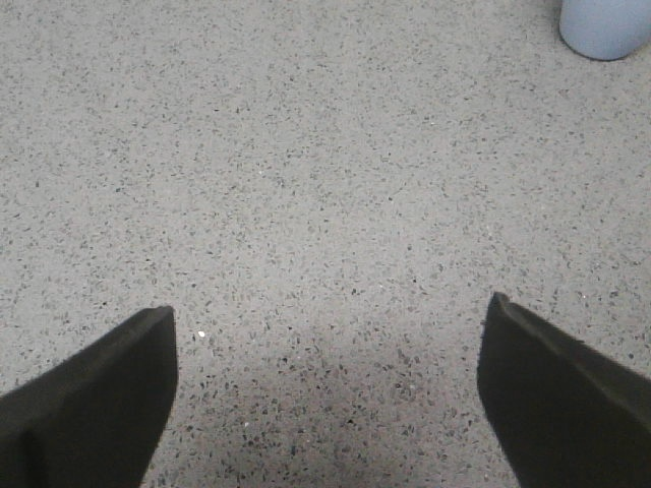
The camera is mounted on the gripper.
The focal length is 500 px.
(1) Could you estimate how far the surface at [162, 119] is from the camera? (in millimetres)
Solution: Roughly 321 millimetres
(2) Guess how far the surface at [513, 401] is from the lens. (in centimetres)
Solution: Roughly 9.5 centimetres
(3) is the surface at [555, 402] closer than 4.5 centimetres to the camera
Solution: Nope
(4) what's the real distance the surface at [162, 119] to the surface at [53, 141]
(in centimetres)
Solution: Roughly 6.7 centimetres
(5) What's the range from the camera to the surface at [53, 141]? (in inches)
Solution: Roughly 12.3 inches
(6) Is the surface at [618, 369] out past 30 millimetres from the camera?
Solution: Yep
